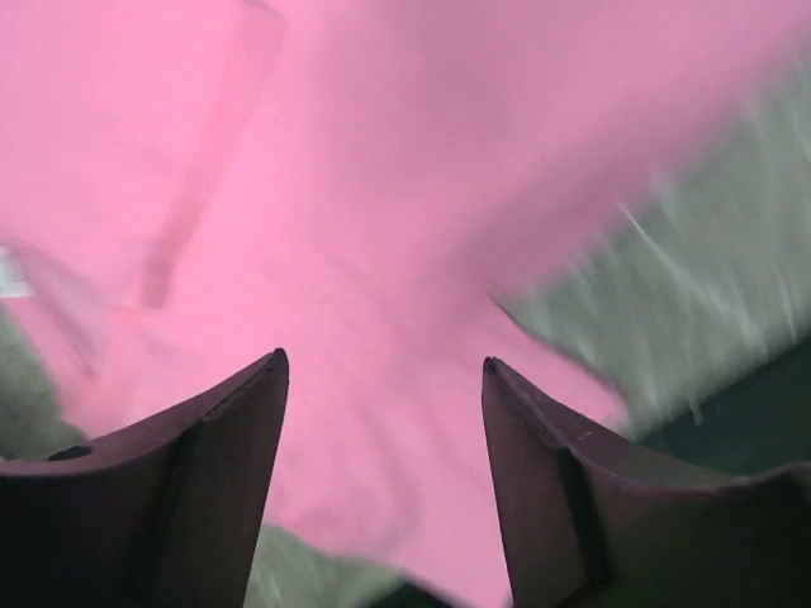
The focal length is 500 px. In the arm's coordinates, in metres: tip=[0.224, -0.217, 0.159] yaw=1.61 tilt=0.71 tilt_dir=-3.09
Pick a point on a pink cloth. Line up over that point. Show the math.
Pink cloth: pixel (237, 180)
Where the gripper would land: (398, 295)
Offset right in the image ~ -0.091 m
Offset up in the image ~ 0.066 m
Image right, in the arm's axes = (cos(yaw), sin(yaw)) = (cos(1.61), sin(1.61)) = (-0.039, 0.999)
Image up, in the arm's axes = (-sin(yaw), cos(yaw)) = (-0.999, -0.039)
Move = offset right * image right + offset up * image up = -0.091 * (-0.039, 0.999) + 0.066 * (-0.999, -0.039) = (-0.062, -0.093) m
Target = tip + move = (0.224, -0.217) + (-0.062, -0.093) = (0.162, -0.310) m
Length of the move = sqrt((-0.062)**2 + (-0.093)**2) = 0.112 m
Lined up already (within 0.02 m)? 0.112 >= 0.02, so no
